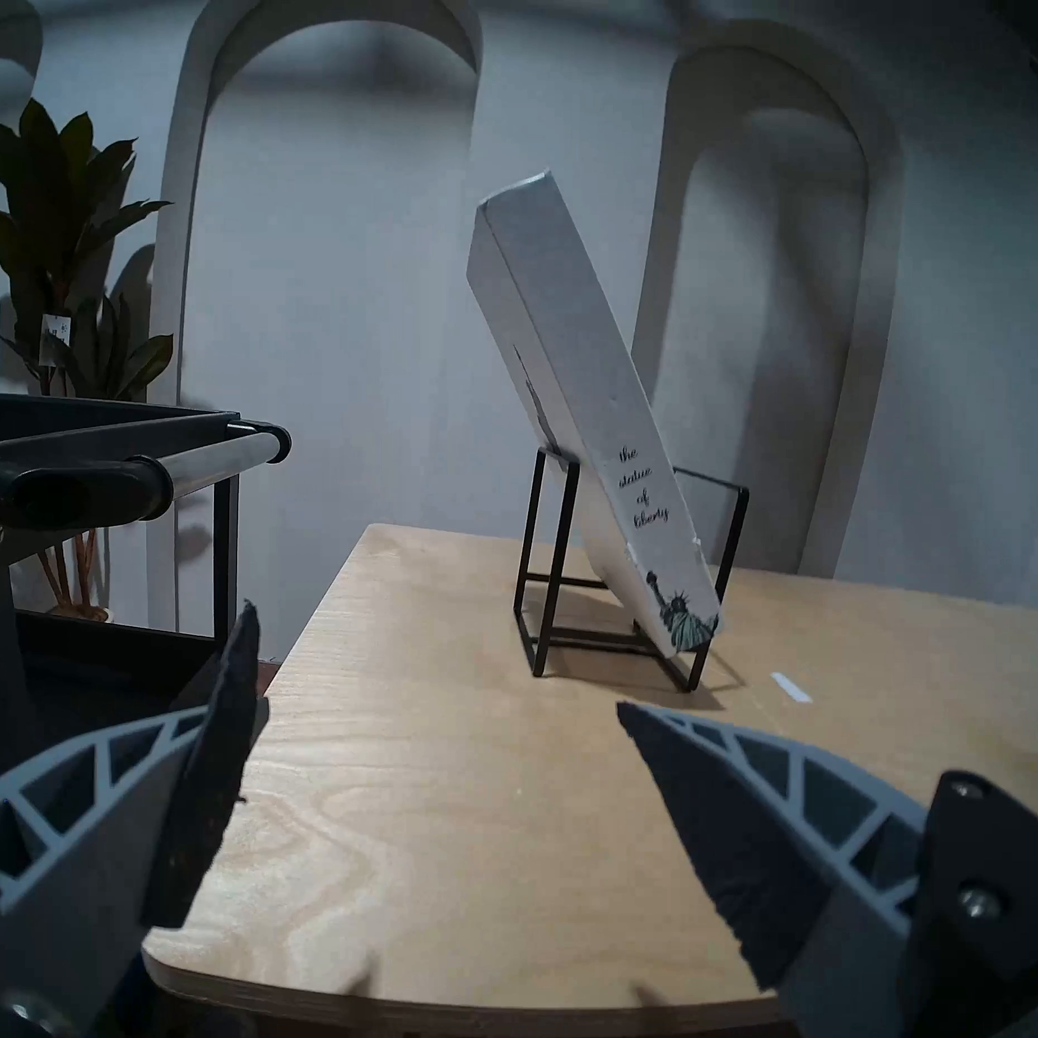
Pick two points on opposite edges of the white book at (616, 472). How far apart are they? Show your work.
Actual size ≈ 26.9 cm
Edges: (495, 193), (693, 648)
Apparent size = √((693 - 495)² + (648 - 193)²) = 496 px
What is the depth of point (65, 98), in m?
1.19
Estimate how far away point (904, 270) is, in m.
1.35
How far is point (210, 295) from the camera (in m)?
1.54
